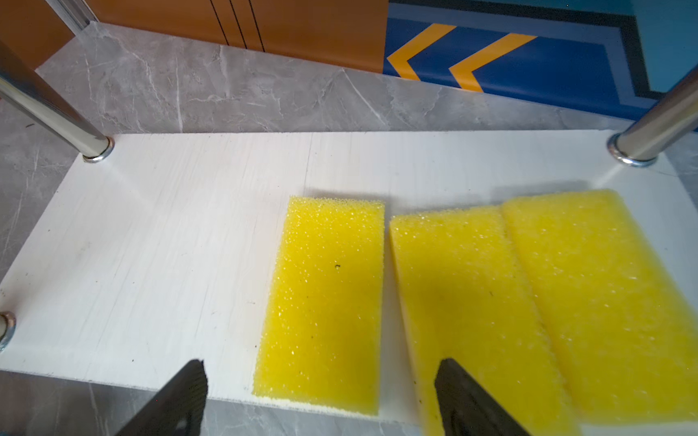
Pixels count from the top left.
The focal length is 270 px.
The cleaning sponges @ (323, 302) has a depth from the camera of 16.0 cm.
In the real scene, the cleaning sponges @ (323, 302) and the point at (545, 398) are separated by 11.6 cm, point to point.
Along the camera's viewing axis, the point at (129, 194) is 22.4 cm out.
In this photo, of the point at (416, 179) and the point at (78, 86), the more distant one is the point at (78, 86).
The point at (78, 165) lies at roughly 24.1 cm from the camera.
Of the point at (63, 270) and the point at (284, 22), the one farther from the camera is the point at (284, 22).
